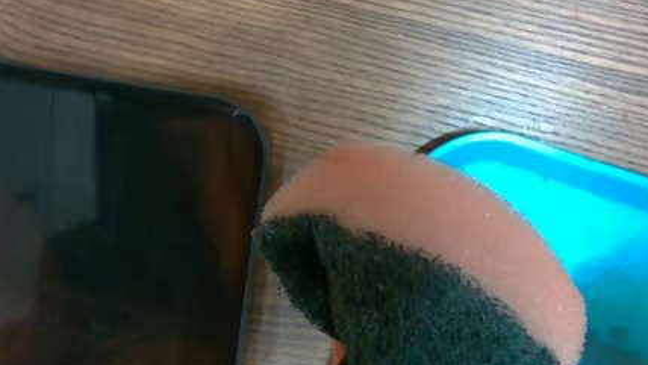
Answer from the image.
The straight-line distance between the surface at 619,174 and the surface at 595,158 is 1.7 centimeters.
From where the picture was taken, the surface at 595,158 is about 24.2 centimeters away.
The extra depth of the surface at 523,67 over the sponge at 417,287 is 17.9 centimeters.
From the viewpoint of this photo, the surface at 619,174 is 22.8 centimeters away.
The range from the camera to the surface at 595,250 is 24.3 centimeters.
